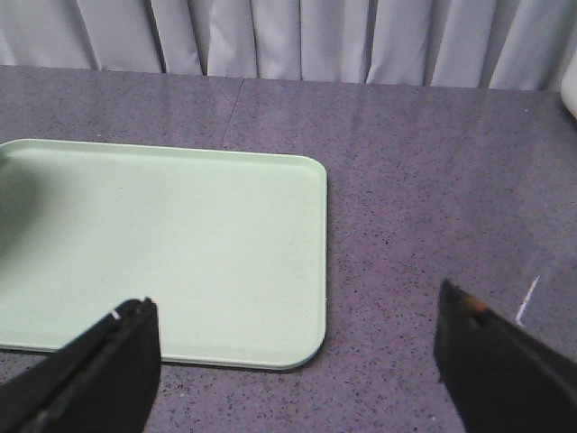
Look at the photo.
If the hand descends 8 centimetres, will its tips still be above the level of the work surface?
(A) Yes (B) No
(A) Yes
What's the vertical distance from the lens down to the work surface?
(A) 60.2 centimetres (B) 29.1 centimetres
(B) 29.1 centimetres
